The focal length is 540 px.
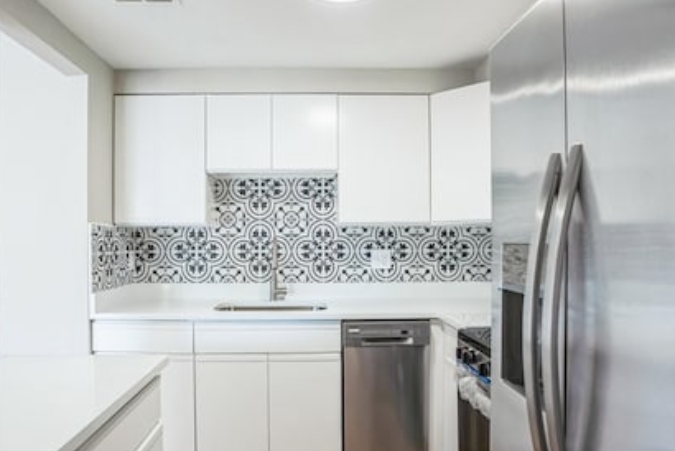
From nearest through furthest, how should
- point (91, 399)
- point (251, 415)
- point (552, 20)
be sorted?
point (552, 20)
point (91, 399)
point (251, 415)

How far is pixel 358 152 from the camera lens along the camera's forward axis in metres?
3.11

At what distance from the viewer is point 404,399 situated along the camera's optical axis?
9.24 ft

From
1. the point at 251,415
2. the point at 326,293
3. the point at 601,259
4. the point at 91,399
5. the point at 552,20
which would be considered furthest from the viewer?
the point at 326,293

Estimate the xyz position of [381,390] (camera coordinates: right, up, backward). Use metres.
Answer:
(0.22, -0.85, -2.81)

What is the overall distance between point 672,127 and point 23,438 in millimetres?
1238

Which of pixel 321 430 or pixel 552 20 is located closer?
pixel 552 20

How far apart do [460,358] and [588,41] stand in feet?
5.27

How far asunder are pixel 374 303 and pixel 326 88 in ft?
4.26

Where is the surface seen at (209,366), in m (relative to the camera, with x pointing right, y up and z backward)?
(-0.66, -0.73, -2.79)

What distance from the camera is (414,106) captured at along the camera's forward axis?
3134 millimetres

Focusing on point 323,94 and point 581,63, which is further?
point 323,94

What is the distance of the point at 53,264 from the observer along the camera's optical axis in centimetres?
275

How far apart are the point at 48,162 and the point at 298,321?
1555 mm

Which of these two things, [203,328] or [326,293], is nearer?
[203,328]

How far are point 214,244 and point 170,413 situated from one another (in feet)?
3.43

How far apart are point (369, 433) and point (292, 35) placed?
6.66 ft

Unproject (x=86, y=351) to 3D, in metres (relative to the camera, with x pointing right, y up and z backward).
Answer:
(-1.30, -0.65, -2.75)

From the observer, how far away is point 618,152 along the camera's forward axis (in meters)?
0.87

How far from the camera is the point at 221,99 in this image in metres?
3.06

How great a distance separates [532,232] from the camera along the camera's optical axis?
43.1 inches

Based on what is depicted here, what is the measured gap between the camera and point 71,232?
8.89ft

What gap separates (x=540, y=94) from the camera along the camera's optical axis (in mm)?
1126
